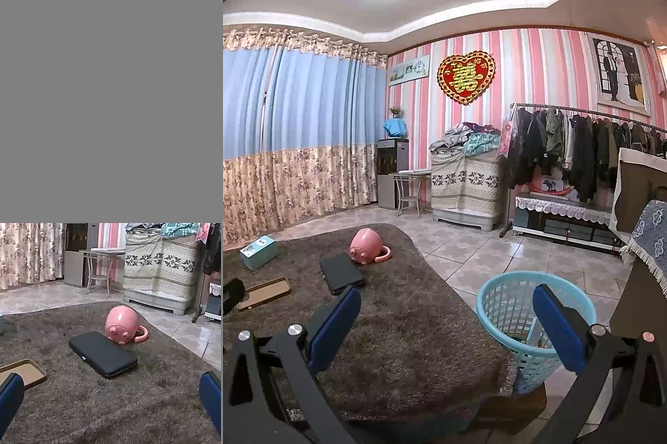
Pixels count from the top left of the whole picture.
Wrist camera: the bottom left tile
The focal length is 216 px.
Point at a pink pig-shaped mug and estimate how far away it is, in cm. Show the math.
Position in the image: (123, 325)
Opposite edges: (123, 304), (127, 343)
Size in pixels = √((127 - 123)² + (343 - 304)²) = 39 px
Physical size ≈ 9.2 cm
Depth = focal length × physical size / size in pixels = 216 × 9.2 / 39 = 51.0 cm
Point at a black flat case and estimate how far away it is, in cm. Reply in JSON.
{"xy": [103, 354], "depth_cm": 42.6}
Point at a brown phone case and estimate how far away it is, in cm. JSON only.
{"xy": [26, 373], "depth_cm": 36.7}
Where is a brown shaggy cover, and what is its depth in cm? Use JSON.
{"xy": [76, 406], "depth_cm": 30.4}
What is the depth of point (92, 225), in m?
2.817
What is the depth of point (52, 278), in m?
3.115
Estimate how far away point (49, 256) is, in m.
2.944
